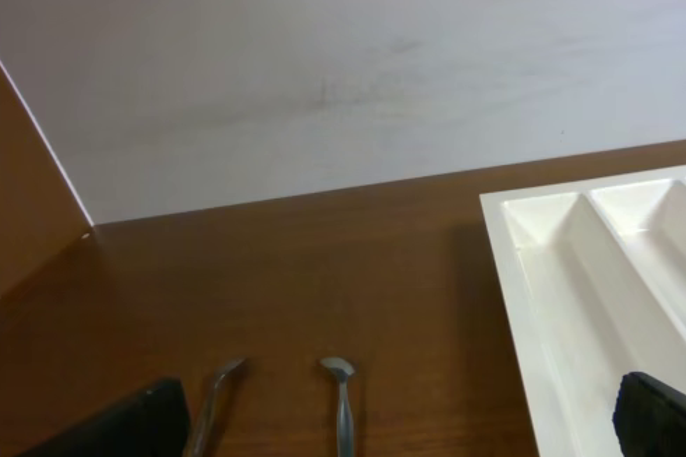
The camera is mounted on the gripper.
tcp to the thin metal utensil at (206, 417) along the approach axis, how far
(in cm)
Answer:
About 15.7 centimetres.
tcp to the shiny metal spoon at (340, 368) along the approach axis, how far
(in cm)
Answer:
About 18.5 centimetres.
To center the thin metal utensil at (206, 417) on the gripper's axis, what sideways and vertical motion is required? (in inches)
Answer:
You'd move 5.5 inches left and 7.0 inches down.
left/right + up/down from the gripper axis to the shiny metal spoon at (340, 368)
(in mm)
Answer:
Go 47 millimetres left and 159 millimetres down.
